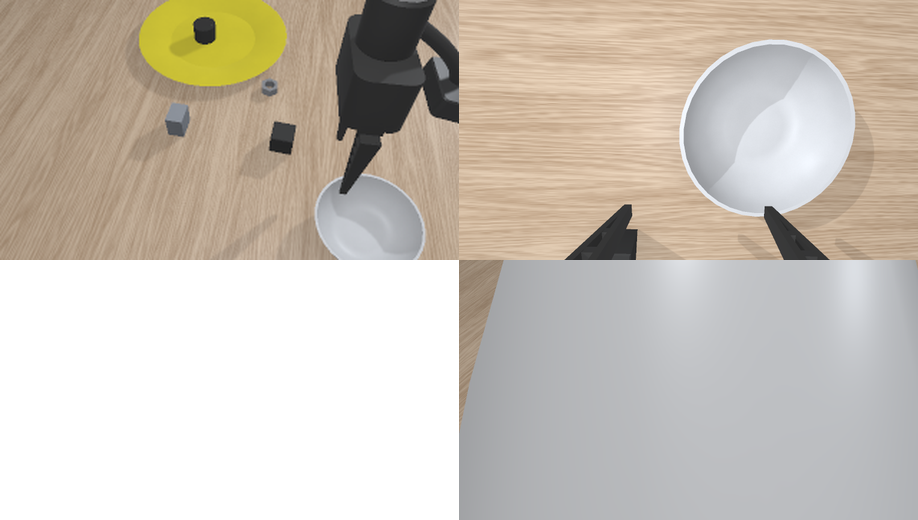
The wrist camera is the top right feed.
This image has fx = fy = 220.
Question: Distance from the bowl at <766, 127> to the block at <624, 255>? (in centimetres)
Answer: 15.7 cm.

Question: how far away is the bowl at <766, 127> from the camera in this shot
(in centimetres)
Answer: 18.6 cm.

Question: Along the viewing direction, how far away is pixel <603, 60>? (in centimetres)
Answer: 17.1 cm.

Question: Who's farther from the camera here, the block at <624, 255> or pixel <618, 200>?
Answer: Pixel <618, 200>.

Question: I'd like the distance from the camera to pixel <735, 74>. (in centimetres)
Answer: 16.6 cm.

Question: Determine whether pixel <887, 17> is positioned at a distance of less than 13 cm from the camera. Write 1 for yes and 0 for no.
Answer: 0

